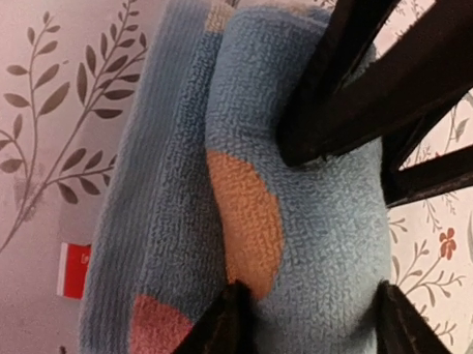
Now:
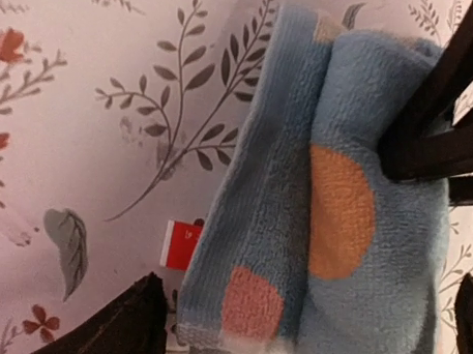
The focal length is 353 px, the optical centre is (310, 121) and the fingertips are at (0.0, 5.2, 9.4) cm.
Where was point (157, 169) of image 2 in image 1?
[17, 209]
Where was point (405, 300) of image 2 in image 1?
[327, 325]
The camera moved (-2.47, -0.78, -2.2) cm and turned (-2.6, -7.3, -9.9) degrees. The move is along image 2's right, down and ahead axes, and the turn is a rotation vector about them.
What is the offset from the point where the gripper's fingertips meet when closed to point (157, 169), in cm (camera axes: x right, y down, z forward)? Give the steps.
Same point in image 1: (17, 209)
Lens distortion: too large to triangulate
Estimated depth ~ 10.5 cm
Right of the camera ~ -4.9 cm
Down from the camera ~ 1.5 cm
Offset = (right, down, depth) - fingertips = (-4.9, 1.5, 10.5) - (0.0, 5.2, 9.4) = (-4.9, -3.7, 1.1) cm
Is that point where the fingertips would close? no
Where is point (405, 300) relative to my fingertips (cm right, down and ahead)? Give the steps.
Same point in image 1: (327, 325)
Lens distortion: too large to triangulate
Estimated depth ~ 8.7 cm
Right of the camera ~ 2.6 cm
Down from the camera ~ 5.0 cm
Offset = (right, down, depth) - fingertips = (2.6, 5.0, 8.7) - (0.0, 5.2, 9.4) = (2.6, -0.2, -0.7) cm
Is that point where the fingertips would close? maybe
